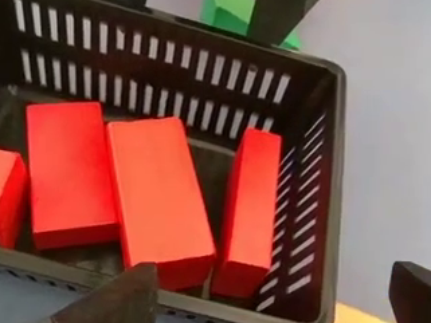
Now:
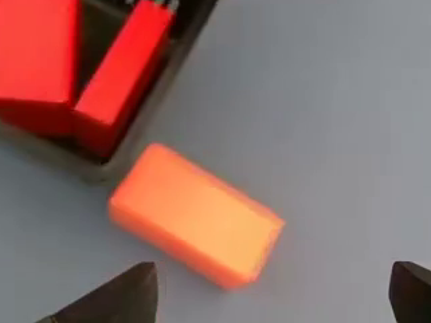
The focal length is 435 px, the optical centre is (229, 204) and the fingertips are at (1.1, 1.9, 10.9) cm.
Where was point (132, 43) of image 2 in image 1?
[256, 176]
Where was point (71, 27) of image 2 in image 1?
[194, 173]
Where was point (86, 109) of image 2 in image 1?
[239, 258]
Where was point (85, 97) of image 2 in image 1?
[233, 245]
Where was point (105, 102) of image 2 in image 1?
[257, 248]
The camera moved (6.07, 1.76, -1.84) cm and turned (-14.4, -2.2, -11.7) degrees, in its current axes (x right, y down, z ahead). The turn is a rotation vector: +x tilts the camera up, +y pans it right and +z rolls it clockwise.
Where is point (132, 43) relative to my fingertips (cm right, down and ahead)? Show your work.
Same point in image 1: (256, 176)
Lens distortion: small
Corrected for the turn = (256, 176) rotated by (14.4, 2.2, 11.7) degrees = (291, 71)
Parallax in x = 291 - 132 = 159 px
Pixels from centre = 291 - 229 = 62 px
Depth = (focal length * move right - pixels from centre * move ahead) / parallax = (435 * 6.07 - 62 * (-1.84)) / 159 = (2640.45 - (-114.08)) / 159 = 2754.53 / 159 = 17.3 cm
Right of the camera = (x - centre x) * depth / focal length = (132 - 229) * 17.3 / 435 = -3.9 cm
Down from the camera = (y - centre y) * depth / focal length = (43 - 204) * 17.3 / 435 = -6.4 cm
From the fingertips = (right, down, depth) - fingertips = (-3.9, -6.4, 17.3) - (1.1, 1.9, 10.9) = (-5.0, -8.3, 6.4) cm
Would closing now pinch that exact spot? no
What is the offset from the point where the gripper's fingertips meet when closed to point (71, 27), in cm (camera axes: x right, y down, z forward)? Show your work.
Same point in image 1: (194, 173)
Lens distortion: small
Corrected for the turn = (194, 173) rotated by (14.4, 2.2, 11.7) degrees = (228, 54)
Parallax in x = 228 - 71 = 157 px
Pixels from centre = 228 - 229 = -1 px
Depth = (focal length * move right - pixels from centre * move ahead) / parallax = (435 * 6.07 - (-1) * (-1.84)) / 157 = (2640.45 - 1.84) / 157 = 2638.61 / 157 = 16.8 cm
Right of the camera = (x - centre x) * depth / focal length = (71 - 229) * 16.8 / 435 = -6.1 cm
Down from the camera = (y - centre y) * depth / focal length = (27 - 204) * 16.8 / 435 = -6.8 cm
From the fingertips = (right, down, depth) - fingertips = (-6.1, -6.8, 16.8) - (1.1, 1.9, 10.9) = (-7.2, -8.7, 5.9) cm
Would closing now pinch that exact spot? no
